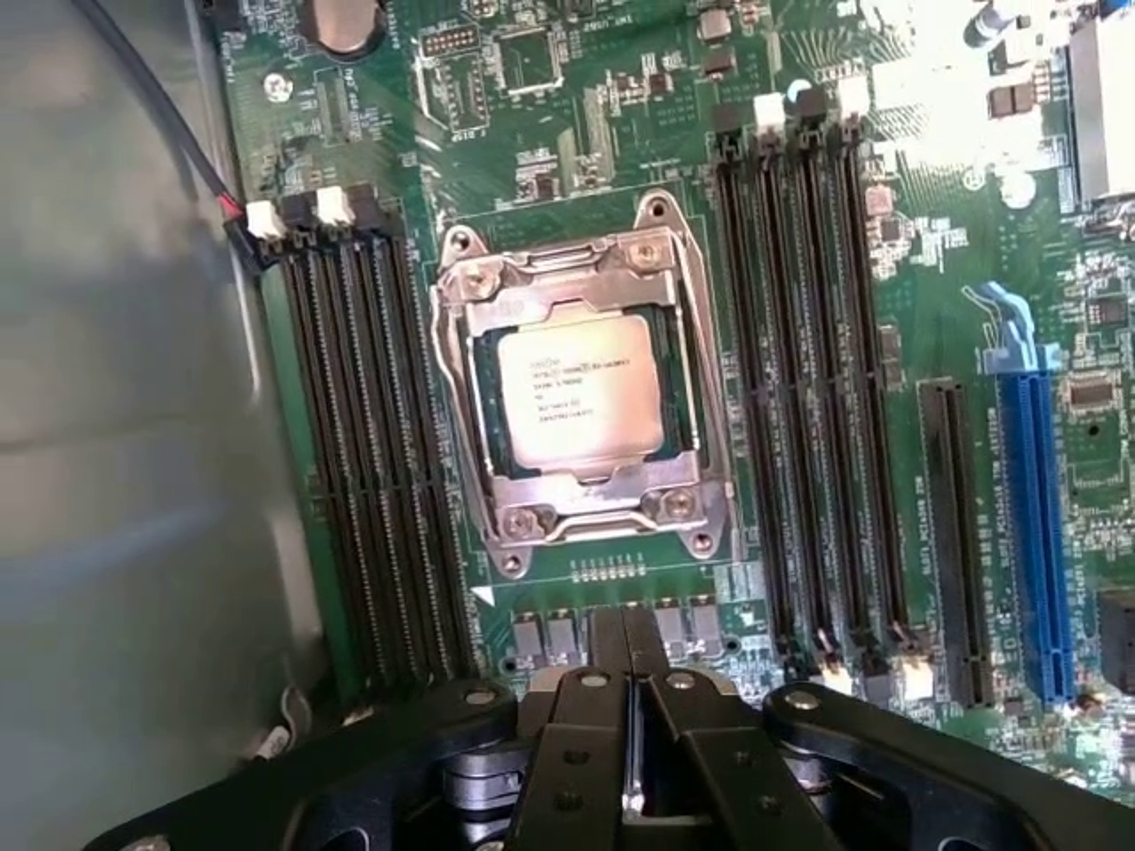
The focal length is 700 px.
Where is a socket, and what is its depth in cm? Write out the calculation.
Location: (584, 382)
Edges: (558, 244), (607, 537)
Size in pixels = √((607 − 558)² + (537 − 244)²) = 297 px
Physical size ≈ 8.3 cm
Depth = focal length × physical size ÷ size in pixels = 700 × 8.3 ÷ 297 = 19.6 cm
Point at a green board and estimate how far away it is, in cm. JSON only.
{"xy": [889, 444], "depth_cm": 18.7}
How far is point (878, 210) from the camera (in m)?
0.184
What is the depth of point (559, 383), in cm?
19.2
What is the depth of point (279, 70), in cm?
20.0
